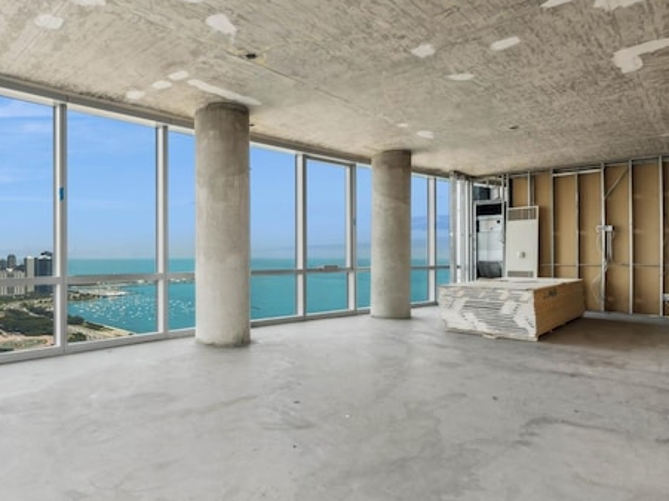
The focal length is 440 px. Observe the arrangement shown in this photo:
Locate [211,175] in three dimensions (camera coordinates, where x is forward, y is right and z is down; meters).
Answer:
(5.87, -1.69, -1.02)

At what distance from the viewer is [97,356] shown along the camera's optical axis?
5.24 meters

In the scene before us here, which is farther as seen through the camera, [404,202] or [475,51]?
[404,202]

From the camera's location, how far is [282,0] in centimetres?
355

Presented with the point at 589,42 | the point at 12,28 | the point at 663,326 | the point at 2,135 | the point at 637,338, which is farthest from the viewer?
the point at 663,326

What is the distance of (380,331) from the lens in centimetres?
755

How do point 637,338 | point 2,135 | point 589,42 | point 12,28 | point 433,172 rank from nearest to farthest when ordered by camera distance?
point 12,28
point 589,42
point 2,135
point 637,338
point 433,172

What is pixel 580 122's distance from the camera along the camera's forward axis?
7459 millimetres

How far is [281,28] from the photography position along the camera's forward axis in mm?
4000

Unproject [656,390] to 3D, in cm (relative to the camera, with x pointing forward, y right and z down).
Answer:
(448, 292, 130)

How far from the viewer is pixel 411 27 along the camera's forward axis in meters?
4.14

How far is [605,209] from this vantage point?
10.7 metres

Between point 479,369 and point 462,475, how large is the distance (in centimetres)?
266

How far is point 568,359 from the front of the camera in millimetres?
5782

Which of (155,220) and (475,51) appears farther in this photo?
(155,220)

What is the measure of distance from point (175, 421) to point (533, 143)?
315 inches

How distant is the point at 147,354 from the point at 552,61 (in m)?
5.74

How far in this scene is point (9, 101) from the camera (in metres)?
5.07

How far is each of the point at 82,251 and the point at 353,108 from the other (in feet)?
13.7

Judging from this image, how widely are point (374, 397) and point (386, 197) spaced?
18.7 feet

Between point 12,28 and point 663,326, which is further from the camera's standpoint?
point 663,326

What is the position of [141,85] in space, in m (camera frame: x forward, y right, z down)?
(5.15, -2.35, -2.00)

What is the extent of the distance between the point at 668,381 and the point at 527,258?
6.91 meters
